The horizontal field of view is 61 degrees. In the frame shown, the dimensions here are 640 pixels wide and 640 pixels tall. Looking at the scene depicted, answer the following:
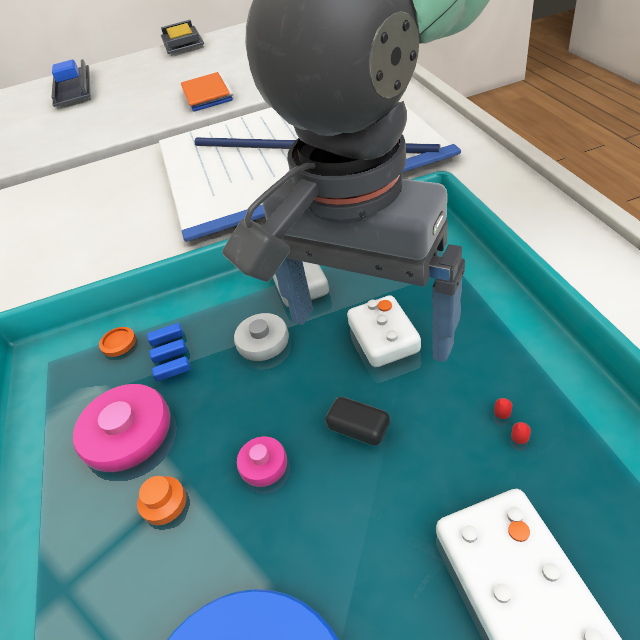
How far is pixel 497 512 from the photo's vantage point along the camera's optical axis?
0.43 meters

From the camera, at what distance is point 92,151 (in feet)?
3.60

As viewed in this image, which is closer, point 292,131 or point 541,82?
point 292,131

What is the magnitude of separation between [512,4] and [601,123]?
671 mm

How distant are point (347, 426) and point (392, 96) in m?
0.33

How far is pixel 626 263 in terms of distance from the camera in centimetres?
66.3

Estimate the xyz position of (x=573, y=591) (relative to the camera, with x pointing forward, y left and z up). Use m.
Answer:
(0.388, -0.182, -0.194)

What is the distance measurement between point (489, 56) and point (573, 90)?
0.42 m

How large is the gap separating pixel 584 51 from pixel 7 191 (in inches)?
108.94

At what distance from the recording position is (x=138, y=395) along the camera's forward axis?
58.7 cm

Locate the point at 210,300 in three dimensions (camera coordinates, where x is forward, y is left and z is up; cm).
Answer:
(72.0, 14.6, 2.6)

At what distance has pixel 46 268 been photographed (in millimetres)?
845

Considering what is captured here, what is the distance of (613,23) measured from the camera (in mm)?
2481

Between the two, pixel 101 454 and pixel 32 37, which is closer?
pixel 101 454

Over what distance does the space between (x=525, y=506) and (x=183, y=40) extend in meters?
1.41

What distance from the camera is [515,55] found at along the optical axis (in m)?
2.57

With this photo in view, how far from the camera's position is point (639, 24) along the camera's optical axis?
2.35 m

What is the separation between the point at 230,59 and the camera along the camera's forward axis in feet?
4.39

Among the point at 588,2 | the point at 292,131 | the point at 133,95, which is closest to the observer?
the point at 292,131

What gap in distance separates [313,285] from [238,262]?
0.38 m

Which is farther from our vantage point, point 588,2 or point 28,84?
point 588,2

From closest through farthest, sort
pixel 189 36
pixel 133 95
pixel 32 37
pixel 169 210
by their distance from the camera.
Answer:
pixel 169 210 → pixel 133 95 → pixel 189 36 → pixel 32 37

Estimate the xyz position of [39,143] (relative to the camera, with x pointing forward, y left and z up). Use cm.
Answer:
(115.9, 60.0, 37.8)
